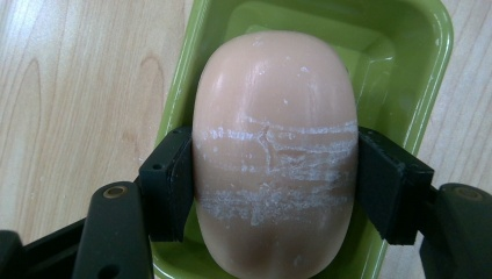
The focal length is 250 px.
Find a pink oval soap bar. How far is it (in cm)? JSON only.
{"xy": [275, 117], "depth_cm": 6.9}
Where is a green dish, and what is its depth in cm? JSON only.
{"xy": [388, 36], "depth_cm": 9.6}
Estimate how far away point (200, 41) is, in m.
0.092
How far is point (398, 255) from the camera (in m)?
0.124
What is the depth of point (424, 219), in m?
0.066
